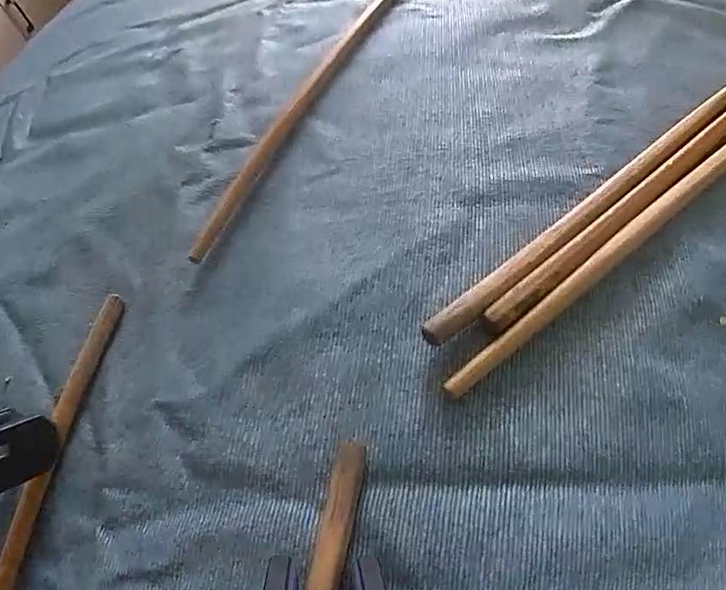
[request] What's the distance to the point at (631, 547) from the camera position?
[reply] Around 10.6cm
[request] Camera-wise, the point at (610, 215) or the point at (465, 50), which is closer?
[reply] The point at (610, 215)
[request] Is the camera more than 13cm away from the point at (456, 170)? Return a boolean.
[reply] True
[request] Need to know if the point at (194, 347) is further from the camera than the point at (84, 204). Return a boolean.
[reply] False
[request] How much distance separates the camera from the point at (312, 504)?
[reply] Around 12.7cm
